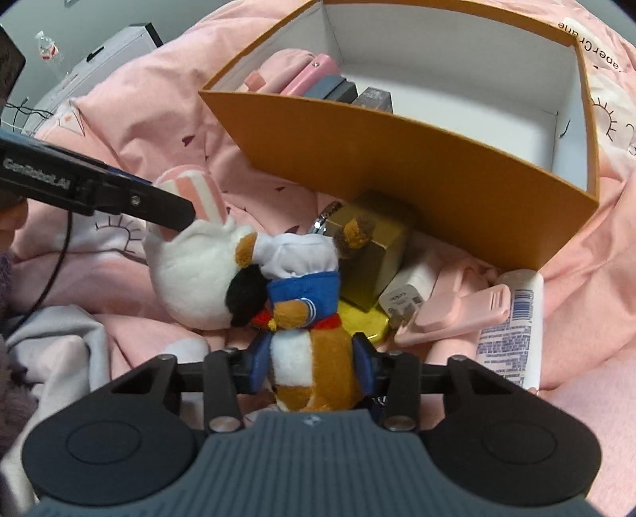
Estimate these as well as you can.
The distance between the camera and the spot at pixel (x=483, y=279) comes out to 7.8 inches.
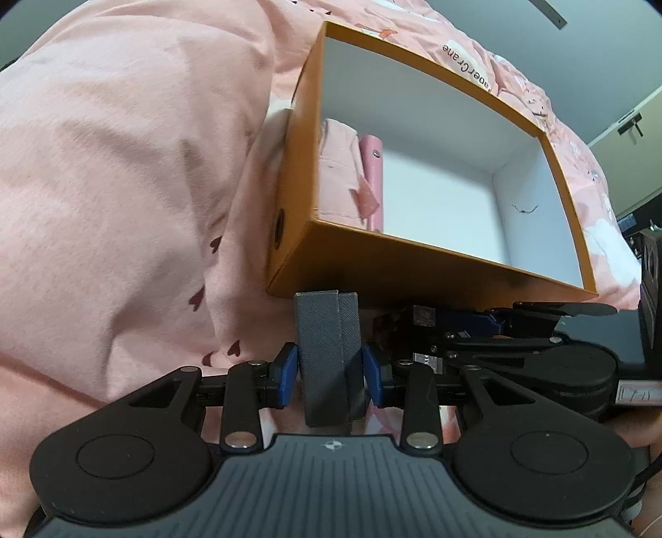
The distance between the camera and the spot at pixel (x=329, y=85) comes out to 10.7 inches.
